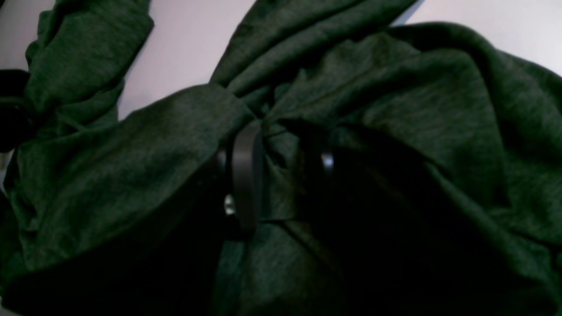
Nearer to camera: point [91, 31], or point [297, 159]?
point [297, 159]
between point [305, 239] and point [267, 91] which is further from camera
point [267, 91]
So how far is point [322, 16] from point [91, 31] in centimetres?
18.3 centimeters
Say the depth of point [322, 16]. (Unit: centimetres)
11.7 centimeters
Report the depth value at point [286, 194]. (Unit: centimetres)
10.5 centimeters
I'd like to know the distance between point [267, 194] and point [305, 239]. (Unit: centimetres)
2.5 centimeters
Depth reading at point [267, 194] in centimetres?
10.6 centimeters
